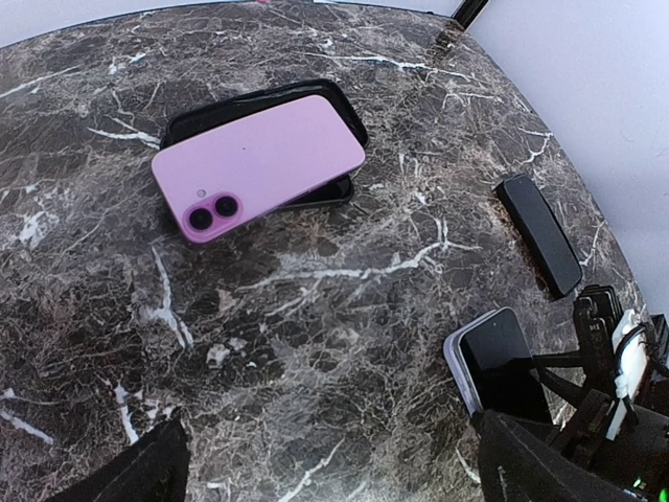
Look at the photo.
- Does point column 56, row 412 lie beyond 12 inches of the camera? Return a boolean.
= False
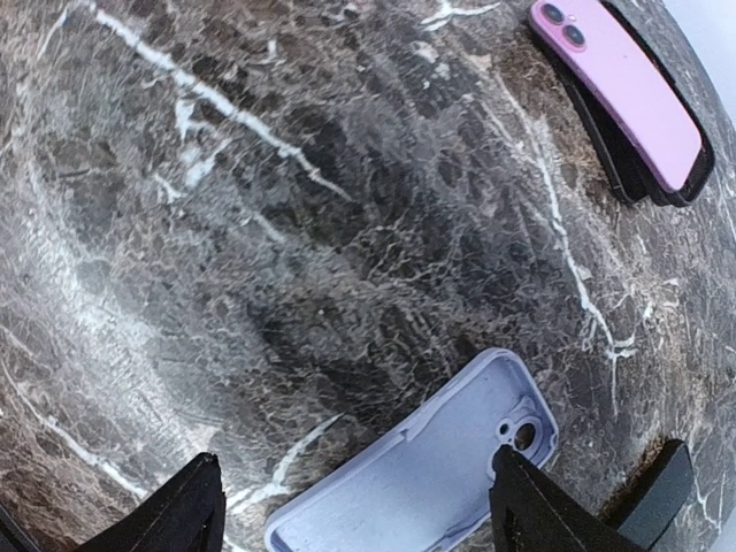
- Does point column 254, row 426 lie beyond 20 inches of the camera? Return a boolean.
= False
